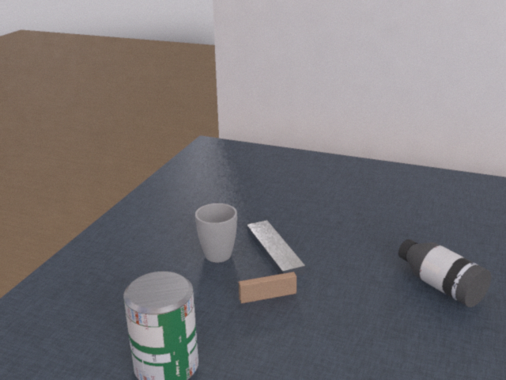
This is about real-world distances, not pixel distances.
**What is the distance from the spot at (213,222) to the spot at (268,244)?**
8.9 cm

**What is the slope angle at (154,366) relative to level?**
90 degrees

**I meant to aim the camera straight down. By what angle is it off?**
63 degrees

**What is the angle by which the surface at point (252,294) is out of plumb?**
0 degrees

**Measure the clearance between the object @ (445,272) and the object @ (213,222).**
23.3 cm

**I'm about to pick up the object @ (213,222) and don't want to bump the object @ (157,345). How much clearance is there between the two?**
17.0 cm

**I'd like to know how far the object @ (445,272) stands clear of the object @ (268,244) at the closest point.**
13.4 cm

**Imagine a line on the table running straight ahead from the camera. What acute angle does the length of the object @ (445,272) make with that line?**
36 degrees

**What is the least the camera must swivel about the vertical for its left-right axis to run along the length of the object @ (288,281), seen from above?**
15 degrees

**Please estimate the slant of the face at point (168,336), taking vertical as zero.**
0 degrees

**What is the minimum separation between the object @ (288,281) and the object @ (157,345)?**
10.5 cm

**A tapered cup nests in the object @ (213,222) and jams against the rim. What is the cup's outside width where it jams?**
5.5 cm

